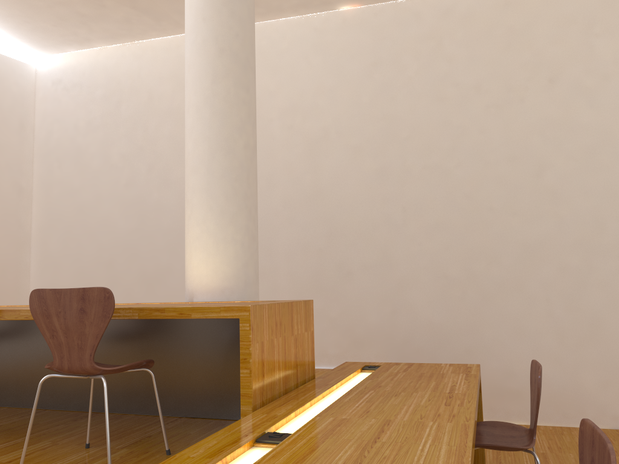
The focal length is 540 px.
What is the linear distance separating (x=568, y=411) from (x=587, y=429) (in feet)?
9.67

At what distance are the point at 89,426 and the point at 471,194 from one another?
316 centimetres

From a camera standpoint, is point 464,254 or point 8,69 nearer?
point 464,254

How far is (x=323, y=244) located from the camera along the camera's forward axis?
181 inches

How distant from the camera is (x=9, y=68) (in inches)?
215

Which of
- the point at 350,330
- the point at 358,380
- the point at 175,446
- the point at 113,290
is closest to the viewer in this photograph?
the point at 175,446

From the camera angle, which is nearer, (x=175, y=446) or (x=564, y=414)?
(x=175, y=446)

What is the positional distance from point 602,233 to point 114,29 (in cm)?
463

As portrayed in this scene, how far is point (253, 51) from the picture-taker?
3259 millimetres

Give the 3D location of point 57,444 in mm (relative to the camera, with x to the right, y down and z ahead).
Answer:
(-1127, 951, 2393)

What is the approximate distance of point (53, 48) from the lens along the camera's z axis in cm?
557

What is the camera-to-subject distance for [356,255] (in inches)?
177

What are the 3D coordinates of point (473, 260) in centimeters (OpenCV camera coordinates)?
(128, 22, 419)

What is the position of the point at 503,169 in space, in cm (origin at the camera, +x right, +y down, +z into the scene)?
(152, -49, 418)

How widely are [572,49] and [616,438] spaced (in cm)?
282

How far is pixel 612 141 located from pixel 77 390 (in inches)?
158

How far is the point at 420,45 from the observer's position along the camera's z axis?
448 cm

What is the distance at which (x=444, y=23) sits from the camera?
4.44 meters

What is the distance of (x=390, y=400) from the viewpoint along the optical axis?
2059mm

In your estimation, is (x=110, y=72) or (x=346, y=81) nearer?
(x=346, y=81)

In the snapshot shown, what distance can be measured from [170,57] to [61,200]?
6.06ft

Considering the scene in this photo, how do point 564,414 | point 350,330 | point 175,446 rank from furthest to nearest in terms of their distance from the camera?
point 350,330
point 564,414
point 175,446

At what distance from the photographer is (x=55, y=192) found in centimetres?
555
